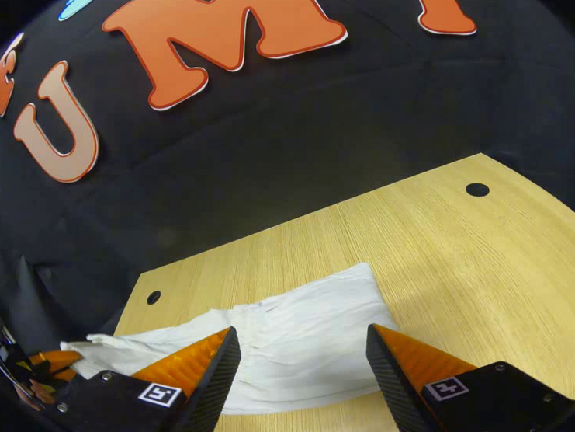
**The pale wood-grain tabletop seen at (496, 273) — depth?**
10.6in.

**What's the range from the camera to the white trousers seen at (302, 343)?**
11.7in.

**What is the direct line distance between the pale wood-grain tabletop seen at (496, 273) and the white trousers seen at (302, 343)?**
12.4in.

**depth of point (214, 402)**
3.1in.

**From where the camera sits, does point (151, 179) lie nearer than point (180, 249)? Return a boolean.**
True

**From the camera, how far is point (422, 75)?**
13.9in.

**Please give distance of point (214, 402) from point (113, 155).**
21.0in.

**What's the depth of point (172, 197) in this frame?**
20.4in.

